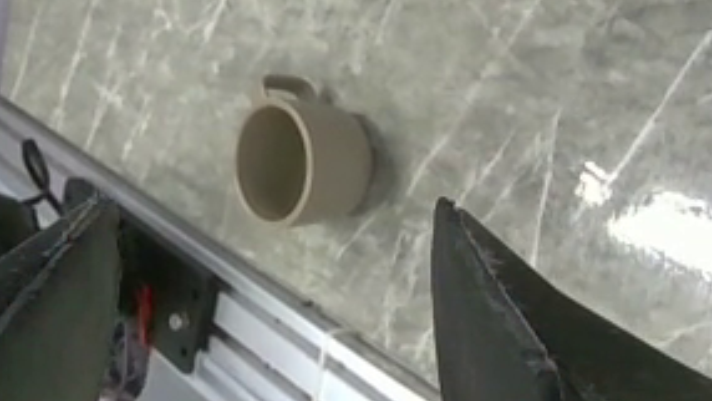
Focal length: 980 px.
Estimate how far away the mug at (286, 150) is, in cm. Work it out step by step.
Real size: about 7.3 cm
Edges: (237, 150), (372, 150)
Apparent size = 372 - 237 = 135 px
Distance = focal length * real size / apparent size = 980 * 7.3 / 135 = 53.0 cm
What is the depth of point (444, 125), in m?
0.480
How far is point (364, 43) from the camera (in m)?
0.524
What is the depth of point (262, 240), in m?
0.588
